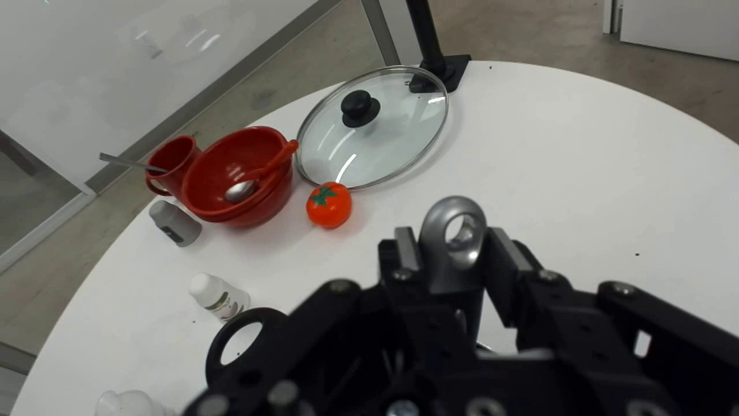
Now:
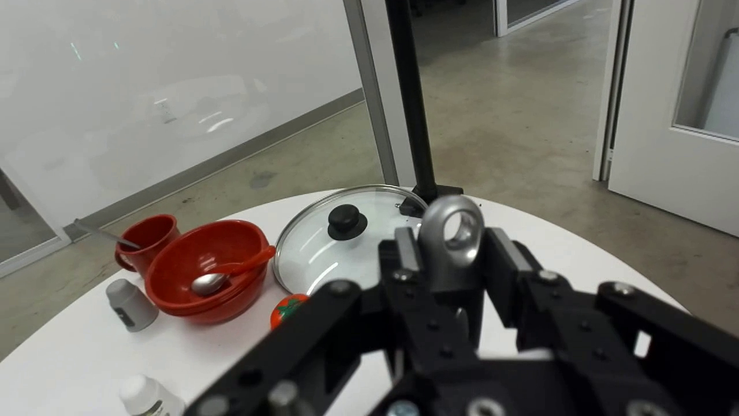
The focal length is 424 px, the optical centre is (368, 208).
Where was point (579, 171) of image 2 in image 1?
[588, 27]
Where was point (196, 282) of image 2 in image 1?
[229, 192]
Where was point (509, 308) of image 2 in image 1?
on the gripper
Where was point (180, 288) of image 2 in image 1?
[216, 199]
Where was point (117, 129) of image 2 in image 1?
[106, 74]
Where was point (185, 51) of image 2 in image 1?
out of view
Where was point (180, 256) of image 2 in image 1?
[207, 171]
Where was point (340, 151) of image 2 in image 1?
[335, 55]
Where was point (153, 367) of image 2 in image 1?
[210, 270]
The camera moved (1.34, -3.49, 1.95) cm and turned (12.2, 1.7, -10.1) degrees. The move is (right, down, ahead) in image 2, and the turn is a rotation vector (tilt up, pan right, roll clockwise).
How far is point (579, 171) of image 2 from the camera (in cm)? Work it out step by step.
Match in image 1: (588, 27)
Lens distortion: small
With the camera's turn undone = (588, 27) rotated by (-12.2, -1.7, 10.1) degrees = (580, 164)
Parallax in y = 164 - 171 = -7 px, too small to triangulate
Estimated depth: about 206.2 cm
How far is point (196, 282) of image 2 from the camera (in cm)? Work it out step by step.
Match in image 1: (229, 192)
Lens distortion: small
With the camera's turn undone = (229, 192) rotated by (-12.2, -1.7, 10.1) degrees = (211, 257)
Parallax in y = 257 - 282 = -25 px
Pixels from centre = 257 - 208 = 49 px
Depth = (focal length * move down - pixels from centre * move ahead) / parallax = (424 * (-3.49) - 49 * 1.95) / (-25) = (-1479.76 - 95.55) / (-25) = -1575.31 / (-25) = 63.0 cm
